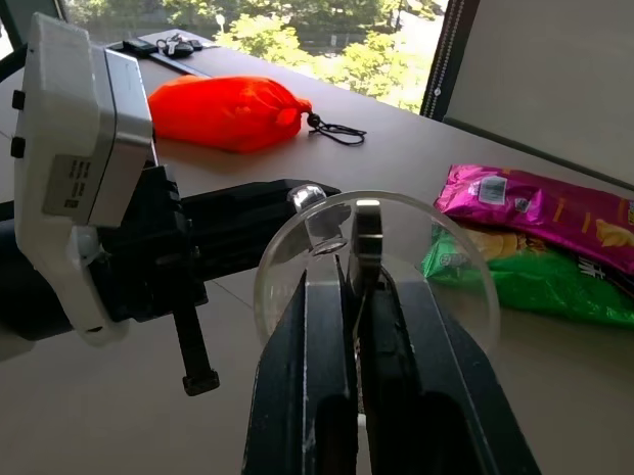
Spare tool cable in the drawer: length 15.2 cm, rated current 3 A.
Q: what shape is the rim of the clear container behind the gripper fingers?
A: The rim is round.
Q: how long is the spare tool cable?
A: The spare tool cable is 15.2 cm long.
Q: How far is the spot at (365, 243) from the point at (152, 48) in centimeters? Leave out the unit.
A: 71.9
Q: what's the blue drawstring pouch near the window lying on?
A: The pouch is orange; it's on the table.
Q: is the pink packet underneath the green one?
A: No, it's resting on top.
Q: Distance, the green packet at (502, 268) to the point at (473, 186) in centimeters? Leave out the unit.
A: 8.6
